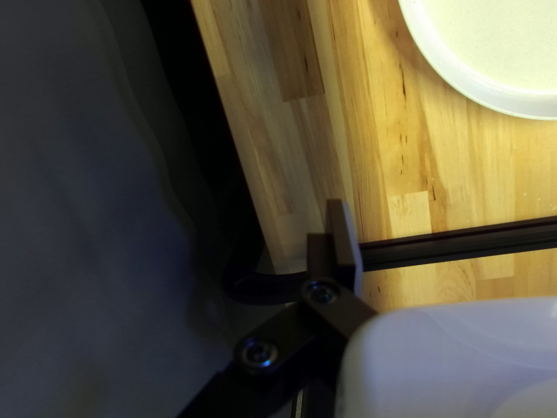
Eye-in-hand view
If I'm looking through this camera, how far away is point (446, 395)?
6.2 cm

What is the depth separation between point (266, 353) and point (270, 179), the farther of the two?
27.4 cm

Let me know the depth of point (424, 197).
35.4 cm

